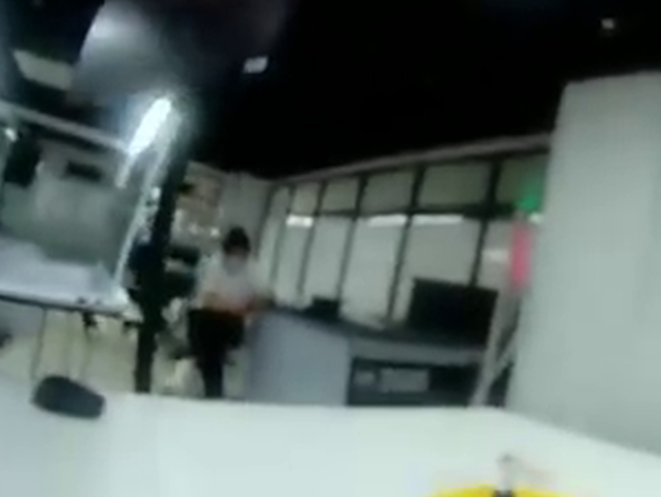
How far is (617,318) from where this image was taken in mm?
2698

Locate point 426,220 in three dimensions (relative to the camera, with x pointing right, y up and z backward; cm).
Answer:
(92.2, 26.7, -444.4)

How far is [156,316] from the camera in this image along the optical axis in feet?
2.428

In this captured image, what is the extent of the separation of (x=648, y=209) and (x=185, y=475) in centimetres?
327.5

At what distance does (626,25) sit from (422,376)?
2.655 meters

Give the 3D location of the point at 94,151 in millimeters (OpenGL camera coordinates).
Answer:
(-2478, 948, -4299)

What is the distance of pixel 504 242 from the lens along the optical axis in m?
3.754

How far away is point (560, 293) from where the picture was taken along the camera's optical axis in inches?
121.70

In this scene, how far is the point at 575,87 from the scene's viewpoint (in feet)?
11.049

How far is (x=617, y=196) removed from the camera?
9.511 ft

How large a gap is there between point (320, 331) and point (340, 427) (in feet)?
5.439

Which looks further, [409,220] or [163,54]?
[409,220]

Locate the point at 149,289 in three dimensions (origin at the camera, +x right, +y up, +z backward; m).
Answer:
(-0.298, -0.060, -0.723)

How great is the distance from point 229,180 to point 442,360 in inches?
152.20

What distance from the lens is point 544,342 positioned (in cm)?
308.6

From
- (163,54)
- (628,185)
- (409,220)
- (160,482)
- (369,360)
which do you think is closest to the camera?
(160,482)

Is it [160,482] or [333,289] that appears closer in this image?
[160,482]

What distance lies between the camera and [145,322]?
2.396 feet

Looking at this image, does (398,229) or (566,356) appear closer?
(566,356)

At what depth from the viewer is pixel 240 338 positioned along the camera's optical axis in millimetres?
2994

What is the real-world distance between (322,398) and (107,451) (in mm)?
1940

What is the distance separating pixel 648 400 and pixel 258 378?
8.083 ft

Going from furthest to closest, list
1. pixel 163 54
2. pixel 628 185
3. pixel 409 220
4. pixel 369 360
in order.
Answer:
pixel 409 220, pixel 628 185, pixel 369 360, pixel 163 54
